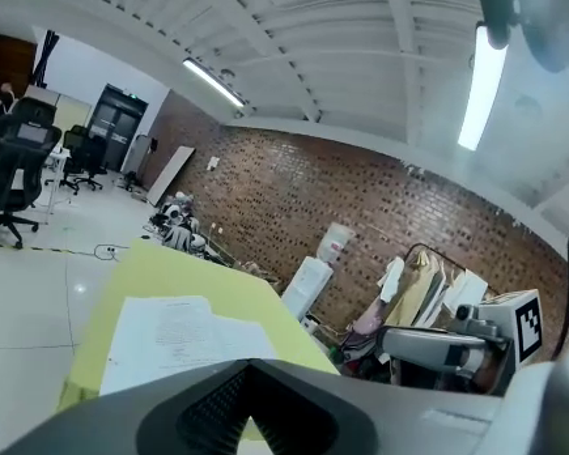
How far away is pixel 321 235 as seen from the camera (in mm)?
2674

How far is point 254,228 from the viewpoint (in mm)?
3189

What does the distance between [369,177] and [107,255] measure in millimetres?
3131

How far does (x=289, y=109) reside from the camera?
3512 millimetres

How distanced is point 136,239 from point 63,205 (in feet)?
8.525

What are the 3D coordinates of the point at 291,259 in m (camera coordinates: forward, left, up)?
(2.771, -0.098, -0.444)

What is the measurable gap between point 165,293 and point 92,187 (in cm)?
459.3

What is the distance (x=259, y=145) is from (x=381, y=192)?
2.259 meters

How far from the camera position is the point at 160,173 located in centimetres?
524.2

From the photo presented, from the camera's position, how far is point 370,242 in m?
2.372

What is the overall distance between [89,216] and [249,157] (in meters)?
2.816

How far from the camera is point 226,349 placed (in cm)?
32.0

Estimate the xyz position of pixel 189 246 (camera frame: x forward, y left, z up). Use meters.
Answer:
(2.399, 1.249, -0.223)

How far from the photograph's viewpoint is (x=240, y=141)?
153.68 inches

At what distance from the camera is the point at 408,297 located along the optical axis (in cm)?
152.7

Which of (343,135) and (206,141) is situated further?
(206,141)

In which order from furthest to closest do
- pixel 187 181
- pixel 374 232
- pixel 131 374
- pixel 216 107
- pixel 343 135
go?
pixel 187 181 > pixel 216 107 > pixel 343 135 > pixel 374 232 > pixel 131 374

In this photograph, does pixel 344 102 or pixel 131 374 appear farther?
pixel 344 102

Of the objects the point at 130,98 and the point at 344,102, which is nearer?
the point at 344,102

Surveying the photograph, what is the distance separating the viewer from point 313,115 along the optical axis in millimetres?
3130

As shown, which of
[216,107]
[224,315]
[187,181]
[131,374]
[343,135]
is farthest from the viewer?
[187,181]

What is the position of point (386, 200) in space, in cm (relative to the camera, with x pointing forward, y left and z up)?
(241.4, -124.5, 35.0)

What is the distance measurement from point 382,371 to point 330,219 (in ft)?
6.107
